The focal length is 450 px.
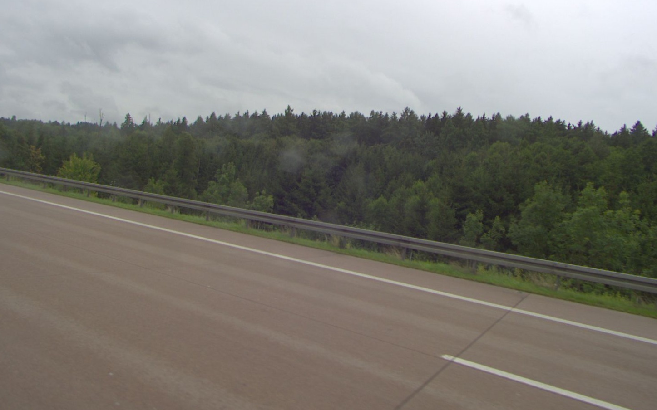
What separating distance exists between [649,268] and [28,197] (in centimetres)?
3920

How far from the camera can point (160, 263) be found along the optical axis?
799 cm

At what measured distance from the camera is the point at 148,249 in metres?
9.25

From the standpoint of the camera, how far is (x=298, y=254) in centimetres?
1163

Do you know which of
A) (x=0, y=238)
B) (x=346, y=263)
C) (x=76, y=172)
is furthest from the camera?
(x=76, y=172)

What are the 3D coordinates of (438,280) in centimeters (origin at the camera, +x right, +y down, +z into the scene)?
(259, 171, 1056)

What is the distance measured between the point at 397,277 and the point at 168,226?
7.68 metres

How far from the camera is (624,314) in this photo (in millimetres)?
9317

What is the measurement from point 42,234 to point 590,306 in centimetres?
1186

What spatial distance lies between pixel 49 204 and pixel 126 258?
411 inches

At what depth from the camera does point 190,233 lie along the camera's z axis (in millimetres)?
13082

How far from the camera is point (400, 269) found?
11526 millimetres

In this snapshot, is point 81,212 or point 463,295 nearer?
point 463,295

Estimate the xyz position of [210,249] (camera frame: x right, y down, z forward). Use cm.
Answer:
(-275, 100, 1042)

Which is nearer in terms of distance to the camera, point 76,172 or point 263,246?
point 263,246

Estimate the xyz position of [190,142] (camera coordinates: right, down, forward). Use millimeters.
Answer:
(-23428, -10289, 75911)

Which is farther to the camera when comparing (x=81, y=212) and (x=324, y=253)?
(x=81, y=212)

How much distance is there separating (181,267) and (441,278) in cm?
608

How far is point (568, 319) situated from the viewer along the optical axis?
8.02m

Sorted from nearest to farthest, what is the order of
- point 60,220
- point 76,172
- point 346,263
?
point 346,263 → point 60,220 → point 76,172

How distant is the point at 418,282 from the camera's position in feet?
31.9

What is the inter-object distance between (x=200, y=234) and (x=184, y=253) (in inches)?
156

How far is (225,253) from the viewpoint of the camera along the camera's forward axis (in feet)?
33.5
